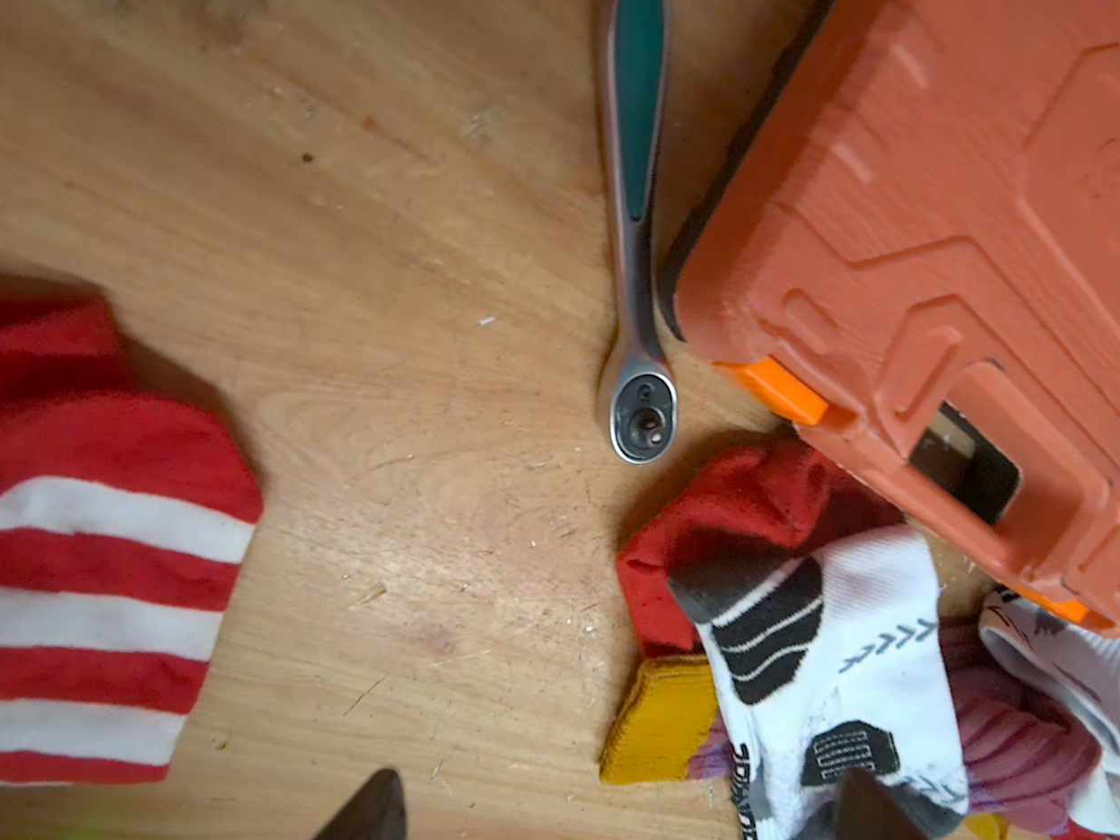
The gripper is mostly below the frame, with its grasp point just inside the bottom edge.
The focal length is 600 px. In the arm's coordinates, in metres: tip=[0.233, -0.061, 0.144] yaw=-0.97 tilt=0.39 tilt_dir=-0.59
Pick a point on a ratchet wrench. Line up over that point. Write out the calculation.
Ratchet wrench: at (639, 397)
Where the gripper would land: (485, 494)
Error right in the image ≈ 0.050 m
Error up in the image ≈ 0.031 m
Image right, in the arm's axes = (cos(yaw), sin(yaw)) = (cos(-0.97), sin(-0.97)) = (0.565, -0.825)
Image up, in the arm's axes = (-sin(yaw), cos(yaw)) = (0.825, 0.565)
Move = error right × image right + error up × image up = 0.050 × (0.565, -0.825) + 0.031 × (0.825, 0.565) = (0.054, -0.024) m
Goal = tip + move = (0.233, -0.061) + (0.054, -0.024) = (0.287, -0.085) m
Distance to move = √(0.054² + (-0.024)²) = 0.059 m
Lined up before moving (within 0.02 m)? 0.059 ≥ 0.02, so no
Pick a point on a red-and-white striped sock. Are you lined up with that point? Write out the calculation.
Red-and-white striped sock: at (35, 580)
Where the gripper would land: (485, 494)
Error right in the image ≈ -0.120 m
Error up in the image ≈ -0.002 m
Image right, in the arm's axes = (cos(yaw), sin(yaw)) = (cos(-0.97), sin(-0.97)) = (0.565, -0.825)
Image up, in the arm's axes = (-sin(yaw), cos(yaw)) = (0.825, 0.565)
Move = error right × image right + error up × image up = -0.120 × (0.565, -0.825) + (-0.002) × (0.825, 0.565) = (-0.069, 0.098) m
Goal = tip + move = (0.233, -0.061) + (-0.069, 0.098) = (0.164, 0.037) m
Distance to move = √((-0.069)² + 0.098²) = 0.120 m
Lined up (within 0.02 m)? 0.120 ≥ 0.02, so no
